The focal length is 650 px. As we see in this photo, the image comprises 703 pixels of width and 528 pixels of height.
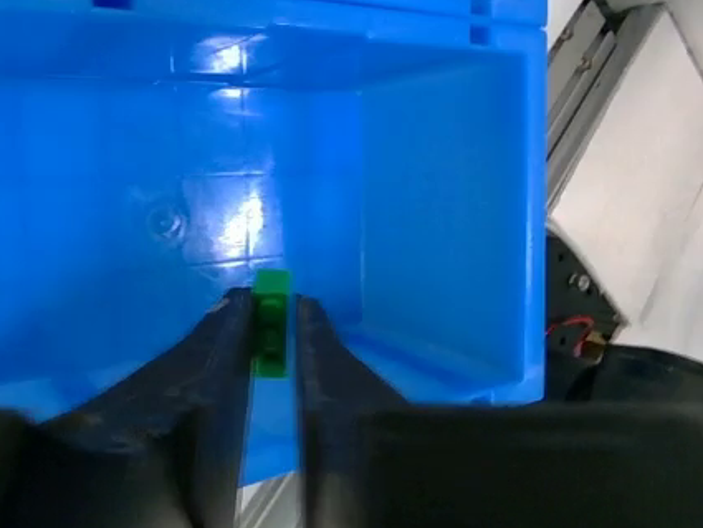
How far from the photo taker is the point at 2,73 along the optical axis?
0.235 m

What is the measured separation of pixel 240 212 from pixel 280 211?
0.071 feet

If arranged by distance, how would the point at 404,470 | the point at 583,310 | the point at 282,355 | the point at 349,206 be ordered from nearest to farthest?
the point at 404,470 < the point at 282,355 < the point at 349,206 < the point at 583,310

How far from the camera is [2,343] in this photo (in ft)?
0.830

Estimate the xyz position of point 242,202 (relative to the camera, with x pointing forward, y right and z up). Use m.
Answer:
(0.309, -0.053, 0.030)

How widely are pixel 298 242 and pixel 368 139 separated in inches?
2.55

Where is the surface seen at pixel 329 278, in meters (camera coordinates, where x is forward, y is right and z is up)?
(0.343, -0.012, -0.007)

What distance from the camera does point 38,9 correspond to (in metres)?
0.154

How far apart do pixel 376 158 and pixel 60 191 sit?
0.508ft

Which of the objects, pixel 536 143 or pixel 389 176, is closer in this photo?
pixel 536 143

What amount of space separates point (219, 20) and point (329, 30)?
0.038 metres

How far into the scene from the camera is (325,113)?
0.329 metres

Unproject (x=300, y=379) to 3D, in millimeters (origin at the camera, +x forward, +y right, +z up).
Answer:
(95, -8, -17)

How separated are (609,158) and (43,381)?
0.383m

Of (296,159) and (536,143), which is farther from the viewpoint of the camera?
(296,159)

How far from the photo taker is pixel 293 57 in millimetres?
242

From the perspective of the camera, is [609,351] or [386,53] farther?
[609,351]

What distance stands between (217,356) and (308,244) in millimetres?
233

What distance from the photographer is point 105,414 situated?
7.6cm

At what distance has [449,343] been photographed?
304 millimetres

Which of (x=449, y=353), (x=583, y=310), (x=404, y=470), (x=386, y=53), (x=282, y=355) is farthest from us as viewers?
(x=583, y=310)

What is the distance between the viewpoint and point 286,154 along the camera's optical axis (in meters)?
0.320

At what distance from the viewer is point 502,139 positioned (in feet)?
0.883
